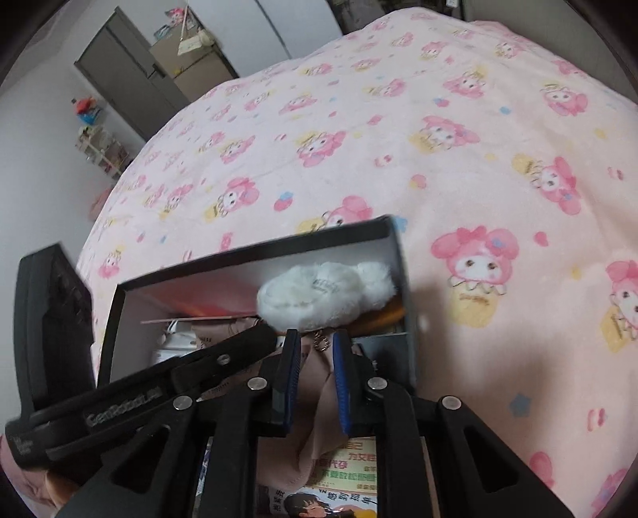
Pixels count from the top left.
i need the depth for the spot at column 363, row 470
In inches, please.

4.7 inches

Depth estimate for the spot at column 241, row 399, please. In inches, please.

2.6 inches

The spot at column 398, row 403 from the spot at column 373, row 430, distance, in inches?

0.5 inches

